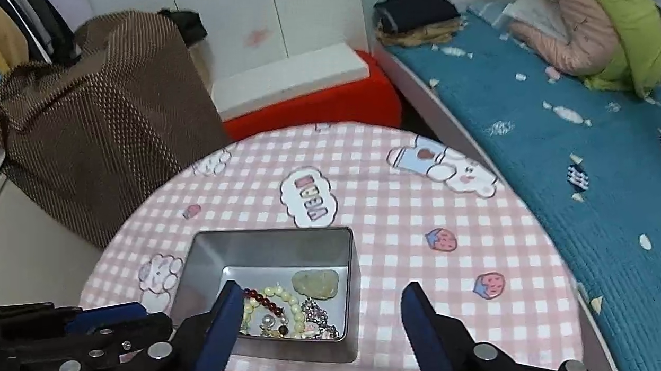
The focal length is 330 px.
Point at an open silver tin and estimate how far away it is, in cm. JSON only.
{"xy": [208, 255], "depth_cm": 30.0}
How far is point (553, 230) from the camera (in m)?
0.573
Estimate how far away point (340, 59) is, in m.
1.244
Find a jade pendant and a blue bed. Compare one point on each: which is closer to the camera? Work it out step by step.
Jade pendant: pixel (316, 283), depth ≈ 29.4 cm
Blue bed: pixel (586, 157), depth ≈ 65.5 cm
Depths: 29.4 < 65.5
Closer: jade pendant
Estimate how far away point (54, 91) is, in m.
0.529
